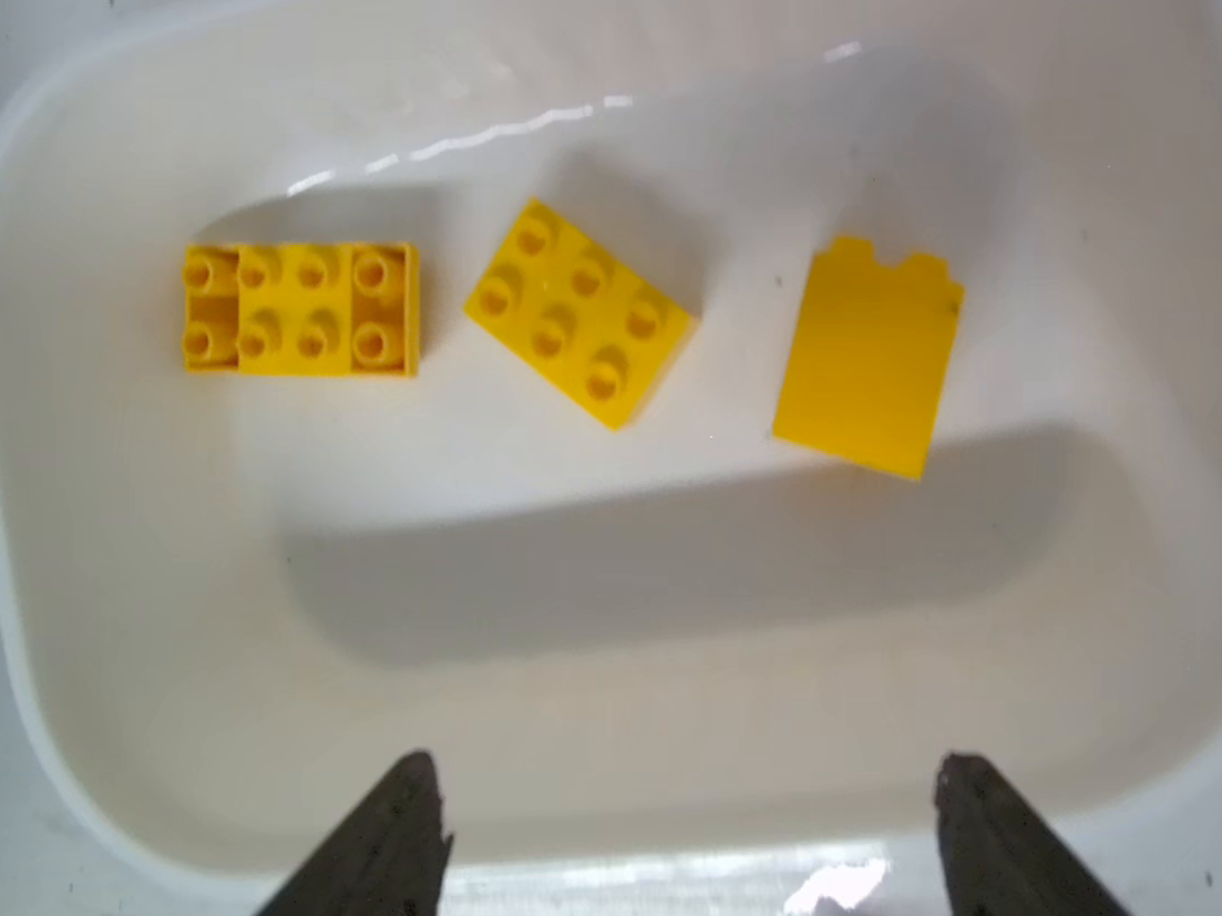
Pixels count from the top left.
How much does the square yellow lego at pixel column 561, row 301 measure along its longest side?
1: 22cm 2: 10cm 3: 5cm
3

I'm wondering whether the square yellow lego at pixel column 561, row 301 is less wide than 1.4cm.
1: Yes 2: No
2

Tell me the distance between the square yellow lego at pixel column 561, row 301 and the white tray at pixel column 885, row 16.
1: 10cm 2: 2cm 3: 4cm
1

